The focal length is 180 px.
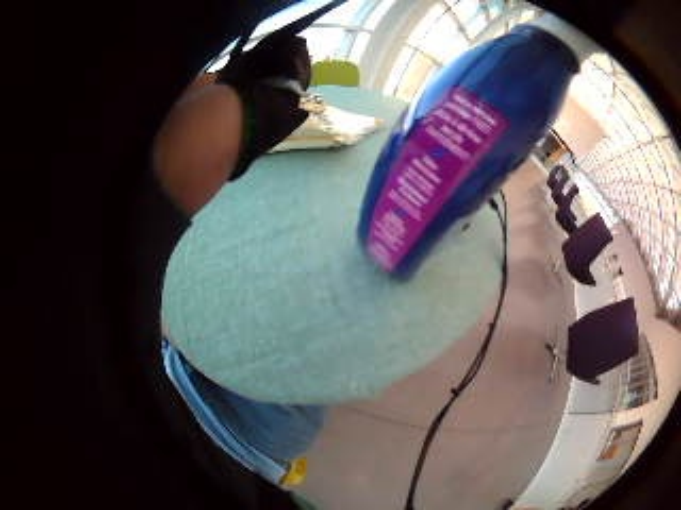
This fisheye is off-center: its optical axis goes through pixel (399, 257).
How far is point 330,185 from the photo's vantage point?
20.9 centimetres

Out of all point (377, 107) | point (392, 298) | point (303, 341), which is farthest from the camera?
point (377, 107)

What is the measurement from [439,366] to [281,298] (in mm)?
180

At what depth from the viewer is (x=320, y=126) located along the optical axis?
0.702 feet

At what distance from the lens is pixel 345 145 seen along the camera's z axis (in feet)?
0.838

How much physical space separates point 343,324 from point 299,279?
6.2 centimetres

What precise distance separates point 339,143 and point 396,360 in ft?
1.070

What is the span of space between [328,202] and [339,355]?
0.172 metres

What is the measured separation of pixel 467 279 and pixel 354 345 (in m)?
0.165

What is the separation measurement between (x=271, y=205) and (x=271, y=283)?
98mm

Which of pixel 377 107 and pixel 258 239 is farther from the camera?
pixel 377 107

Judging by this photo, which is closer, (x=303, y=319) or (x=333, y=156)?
(x=303, y=319)

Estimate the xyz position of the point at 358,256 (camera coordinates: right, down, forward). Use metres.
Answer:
(-0.044, -0.001, 0.187)

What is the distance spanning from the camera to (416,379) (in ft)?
0.502

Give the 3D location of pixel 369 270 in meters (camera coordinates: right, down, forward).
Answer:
(-0.032, 0.015, 0.184)

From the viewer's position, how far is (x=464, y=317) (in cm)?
20.3

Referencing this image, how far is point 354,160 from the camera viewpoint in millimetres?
245

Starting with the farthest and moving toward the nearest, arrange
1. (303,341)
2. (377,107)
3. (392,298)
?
(377,107) > (392,298) > (303,341)

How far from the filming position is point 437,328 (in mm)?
184

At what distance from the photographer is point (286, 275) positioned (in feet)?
0.490

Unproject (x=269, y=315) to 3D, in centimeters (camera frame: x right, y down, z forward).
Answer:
(-12.3, 5.5, 12.9)

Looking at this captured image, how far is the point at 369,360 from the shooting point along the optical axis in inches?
5.85

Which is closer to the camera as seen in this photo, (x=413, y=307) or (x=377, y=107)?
(x=413, y=307)
